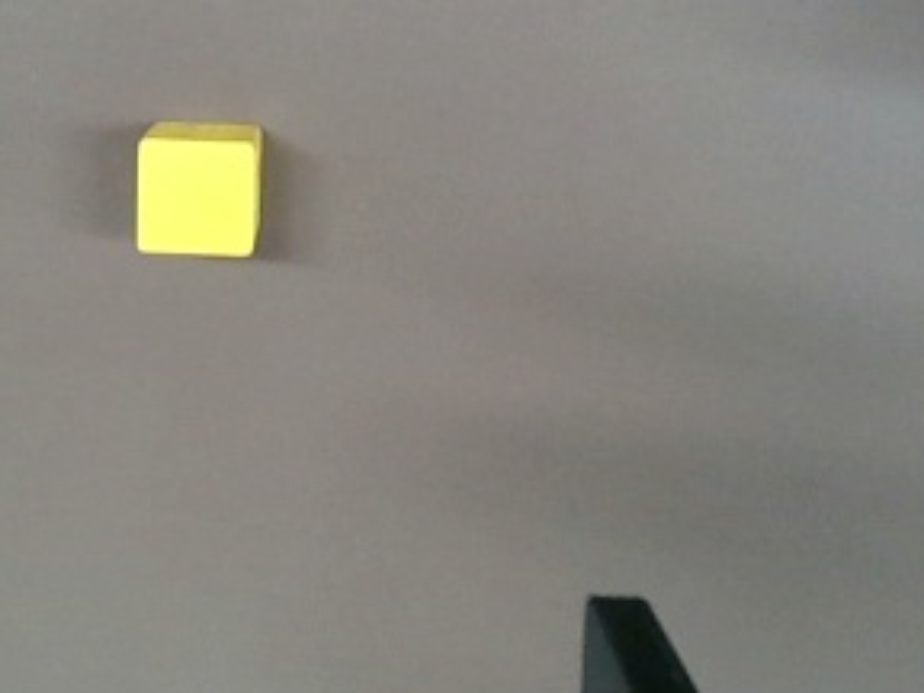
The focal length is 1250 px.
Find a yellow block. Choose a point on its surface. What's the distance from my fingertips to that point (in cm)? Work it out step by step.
Where the fingertips would meet: at (231, 627), depth ~ 16.4 cm
Yellow block: at (200, 168), depth ~ 51.8 cm
Ahead = object depth - fingertip depth = 51.8 - 16.4 = 35.4 cm
Right of the fingertips ~ -3.6 cm
Down from the fingertips ~ -6.2 cm
Distance = sqrt(ahead**2 + right**2 + down**2) = sqrt(35.4**2 + (-3.6)**2 + (-6.2)**2) = 36.1 cm
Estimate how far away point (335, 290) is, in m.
0.579
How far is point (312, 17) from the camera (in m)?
0.555
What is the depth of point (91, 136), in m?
0.567
